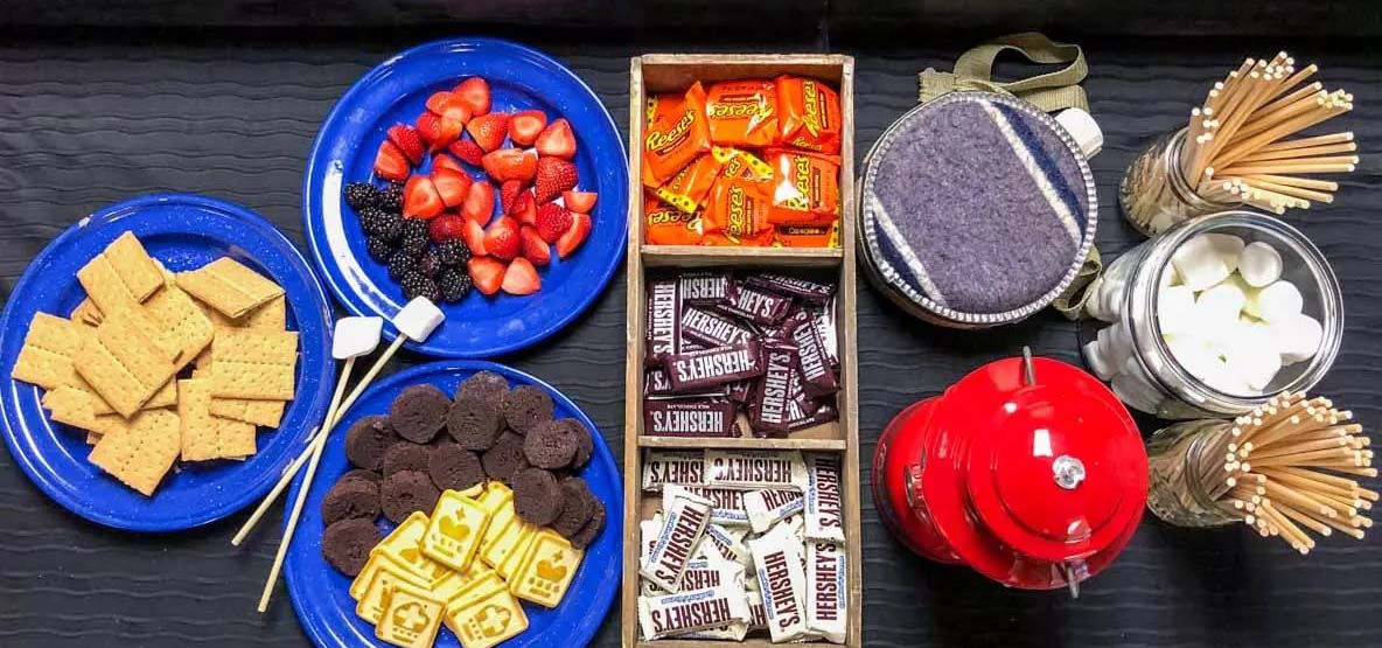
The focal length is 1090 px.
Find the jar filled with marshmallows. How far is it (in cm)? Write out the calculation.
Location: (1214, 316)
Edges: (1083, 347), (1338, 288)
Span in pixels = √((1338 − 1083)² + (347 − 288)²) = 262 px
Real span ≈ 18.9 cm
Depth = focal length × real span / span in pixels = 1090 × 18.9 / 262 = 78.6 cm
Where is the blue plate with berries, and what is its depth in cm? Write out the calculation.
Location: (468, 194)
Edges: (308, 166), (626, 224)
Span in pixels = √((626 − 308)² + (224 − 166)²) = 323 px
Real span ≈ 26.4 cm
Depth = focal length × real span / span in pixels = 1090 × 26.4 / 323 = 89.1 cm
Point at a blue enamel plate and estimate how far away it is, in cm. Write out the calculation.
Location: (405, 105)
Edges: (322, 127), (621, 257)
Span in pixels = √((621 − 322)² + (257 − 127)²) = 326 px
Real span ≈ 26.7 cm
Depth = focal length × real span / span in pixels = 1090 × 26.7 / 326 = 89.3 cm
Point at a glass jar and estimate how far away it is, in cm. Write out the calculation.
Location: (1154, 355)
Edges: (1082, 353), (1337, 284)
Span in pixels = √((1337 − 1082)² + (353 − 284)²) = 264 px
Real span ≈ 19.0 cm
Depth = focal length × real span / span in pixels = 1090 × 19.0 / 264 = 78.4 cm
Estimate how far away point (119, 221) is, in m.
0.90
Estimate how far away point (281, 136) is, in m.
0.93
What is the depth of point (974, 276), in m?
0.82
